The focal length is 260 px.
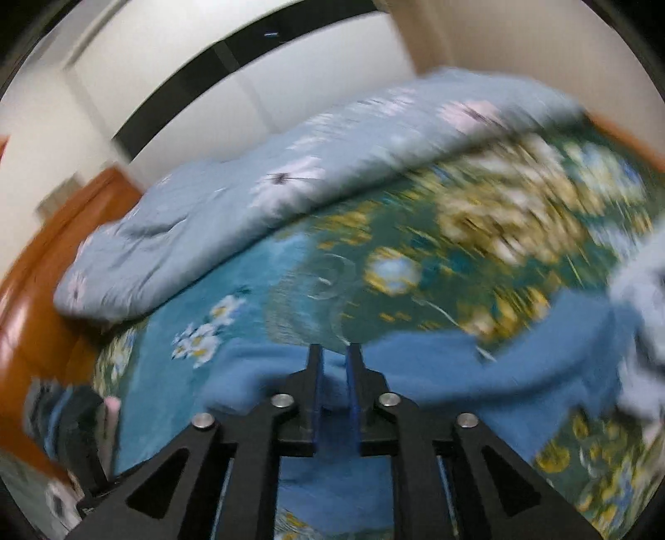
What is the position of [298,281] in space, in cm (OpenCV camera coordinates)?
(-5.5, -0.9, 41.6)

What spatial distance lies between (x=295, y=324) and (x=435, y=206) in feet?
0.94

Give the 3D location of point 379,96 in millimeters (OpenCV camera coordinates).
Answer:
(197, -797, 843)

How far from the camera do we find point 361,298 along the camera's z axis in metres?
0.33

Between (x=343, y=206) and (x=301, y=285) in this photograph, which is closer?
(x=301, y=285)

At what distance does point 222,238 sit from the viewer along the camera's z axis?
1.844ft

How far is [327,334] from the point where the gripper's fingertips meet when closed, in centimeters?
19.5

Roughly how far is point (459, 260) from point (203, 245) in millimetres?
578

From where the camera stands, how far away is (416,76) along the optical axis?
1.15 m

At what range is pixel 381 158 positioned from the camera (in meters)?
0.44

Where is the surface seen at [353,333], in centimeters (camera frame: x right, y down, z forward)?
(2.5, 5.7, 30.5)

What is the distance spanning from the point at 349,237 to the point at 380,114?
1.322 ft

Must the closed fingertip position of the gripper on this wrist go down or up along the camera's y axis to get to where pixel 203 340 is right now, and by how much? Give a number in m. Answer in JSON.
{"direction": "down", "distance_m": 0.070}

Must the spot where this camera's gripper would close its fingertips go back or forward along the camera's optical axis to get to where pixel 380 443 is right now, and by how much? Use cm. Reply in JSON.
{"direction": "back", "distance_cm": 6.5}

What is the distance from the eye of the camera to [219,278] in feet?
1.85

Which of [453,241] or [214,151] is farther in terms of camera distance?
[214,151]

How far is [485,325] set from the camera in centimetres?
22.9

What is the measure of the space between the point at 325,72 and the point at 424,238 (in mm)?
1466

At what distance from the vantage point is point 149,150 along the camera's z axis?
130.2 centimetres

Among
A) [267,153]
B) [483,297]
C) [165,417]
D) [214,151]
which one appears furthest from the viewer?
[214,151]

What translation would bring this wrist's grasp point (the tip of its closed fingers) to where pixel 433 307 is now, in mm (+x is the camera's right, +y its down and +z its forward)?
(113, -13, 145)

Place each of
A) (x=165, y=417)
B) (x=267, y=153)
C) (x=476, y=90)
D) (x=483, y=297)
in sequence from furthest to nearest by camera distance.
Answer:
(x=267, y=153)
(x=476, y=90)
(x=165, y=417)
(x=483, y=297)

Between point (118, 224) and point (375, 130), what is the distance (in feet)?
3.53

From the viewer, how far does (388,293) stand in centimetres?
31.8

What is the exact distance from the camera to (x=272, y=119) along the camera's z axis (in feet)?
4.38

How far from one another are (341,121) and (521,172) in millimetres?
602

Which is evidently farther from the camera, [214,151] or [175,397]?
[214,151]
